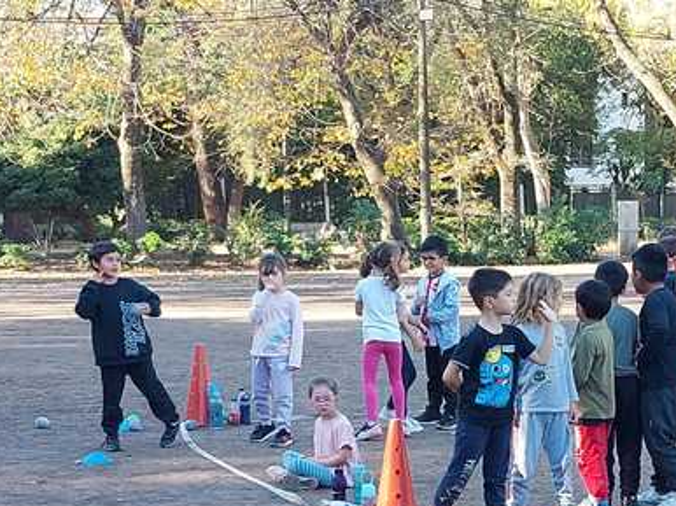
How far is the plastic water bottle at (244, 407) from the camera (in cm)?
1418.0
